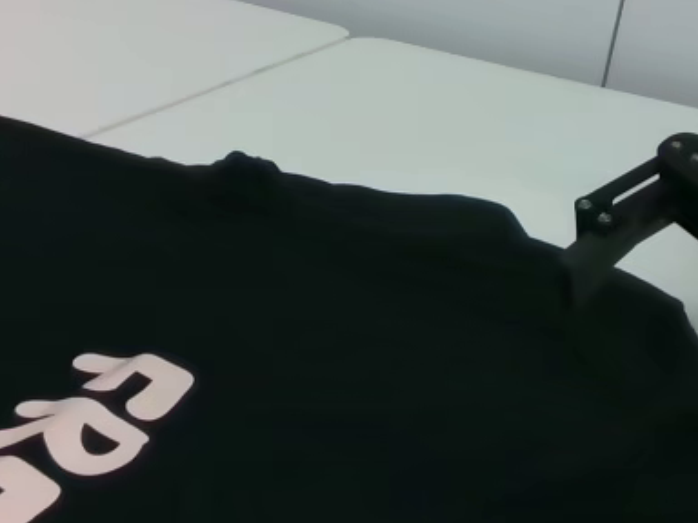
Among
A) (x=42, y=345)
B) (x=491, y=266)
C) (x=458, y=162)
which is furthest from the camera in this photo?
(x=458, y=162)

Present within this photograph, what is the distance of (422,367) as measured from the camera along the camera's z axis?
41.0cm

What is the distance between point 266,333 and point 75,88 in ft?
1.026

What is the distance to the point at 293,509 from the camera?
32.6cm

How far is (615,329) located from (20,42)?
1.549ft

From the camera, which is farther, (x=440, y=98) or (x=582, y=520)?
(x=440, y=98)

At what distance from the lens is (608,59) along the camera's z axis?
32.66 inches

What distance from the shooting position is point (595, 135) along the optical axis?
71.6 centimetres

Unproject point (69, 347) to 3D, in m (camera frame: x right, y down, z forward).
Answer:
(-0.099, 0.031, 0.397)

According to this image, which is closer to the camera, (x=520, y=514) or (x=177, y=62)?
(x=520, y=514)

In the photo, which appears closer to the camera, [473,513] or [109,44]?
[473,513]

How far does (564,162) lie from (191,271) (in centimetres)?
28.5

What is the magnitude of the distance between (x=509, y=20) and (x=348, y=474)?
577 millimetres

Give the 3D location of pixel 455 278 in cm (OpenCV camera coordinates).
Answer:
(4.6, 0.8, 48.0)

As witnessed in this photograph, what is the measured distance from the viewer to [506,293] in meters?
0.472

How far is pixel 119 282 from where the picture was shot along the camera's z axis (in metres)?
0.445

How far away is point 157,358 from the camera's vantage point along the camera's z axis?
0.395m

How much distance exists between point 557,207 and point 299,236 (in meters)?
0.160

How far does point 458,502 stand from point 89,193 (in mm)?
259

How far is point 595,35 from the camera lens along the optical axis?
32.57 inches

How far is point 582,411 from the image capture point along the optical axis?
0.393m

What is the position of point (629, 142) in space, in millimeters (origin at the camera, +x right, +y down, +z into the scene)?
(182, -77, 713)

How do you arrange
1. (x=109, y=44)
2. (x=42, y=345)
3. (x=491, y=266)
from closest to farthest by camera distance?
(x=42, y=345)
(x=491, y=266)
(x=109, y=44)
